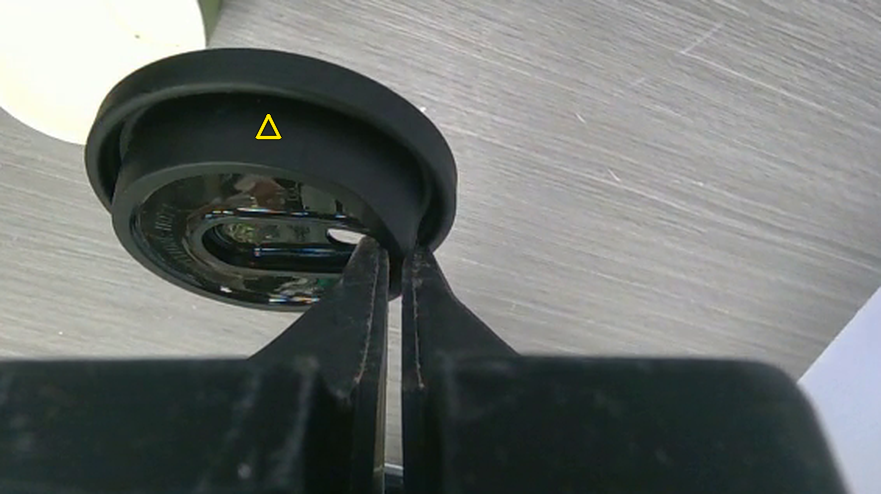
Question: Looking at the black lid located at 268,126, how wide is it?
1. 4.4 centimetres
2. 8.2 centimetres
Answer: 2

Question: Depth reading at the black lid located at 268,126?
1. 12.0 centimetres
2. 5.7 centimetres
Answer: 1

